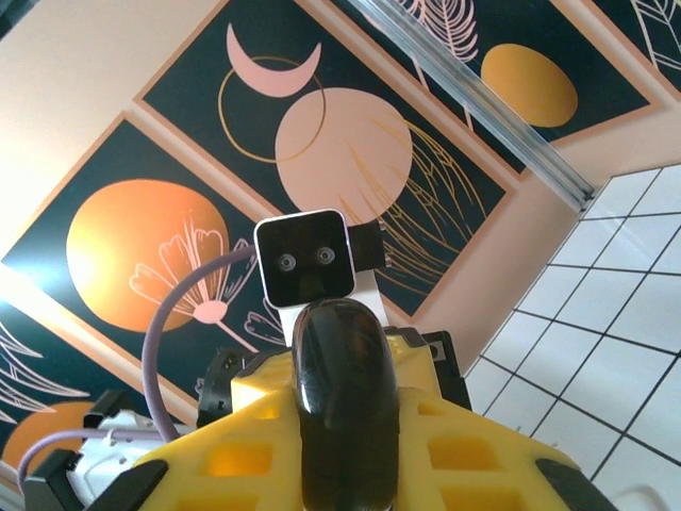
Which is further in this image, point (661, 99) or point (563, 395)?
point (661, 99)

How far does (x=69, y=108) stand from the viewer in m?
0.701

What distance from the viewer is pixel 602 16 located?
0.521 metres

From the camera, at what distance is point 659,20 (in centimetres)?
48.2

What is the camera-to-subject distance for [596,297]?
1.921 ft

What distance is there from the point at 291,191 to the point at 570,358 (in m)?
0.509

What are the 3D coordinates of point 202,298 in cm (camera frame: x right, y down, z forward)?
(-24.0, 6.7, 73.3)

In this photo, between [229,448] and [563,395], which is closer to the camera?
[229,448]

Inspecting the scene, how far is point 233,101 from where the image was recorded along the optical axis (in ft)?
2.409

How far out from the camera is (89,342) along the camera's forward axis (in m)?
0.710

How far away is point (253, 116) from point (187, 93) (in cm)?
11.8

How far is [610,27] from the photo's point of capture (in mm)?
524

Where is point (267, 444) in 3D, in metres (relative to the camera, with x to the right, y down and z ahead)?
(-0.012, 0.030, 0.069)

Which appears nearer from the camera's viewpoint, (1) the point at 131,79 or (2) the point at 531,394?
(2) the point at 531,394

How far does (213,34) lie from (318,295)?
707mm

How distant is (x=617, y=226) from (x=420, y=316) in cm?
35.3

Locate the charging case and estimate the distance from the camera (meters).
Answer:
[344,405], 0.076 meters

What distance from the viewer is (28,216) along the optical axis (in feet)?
2.276
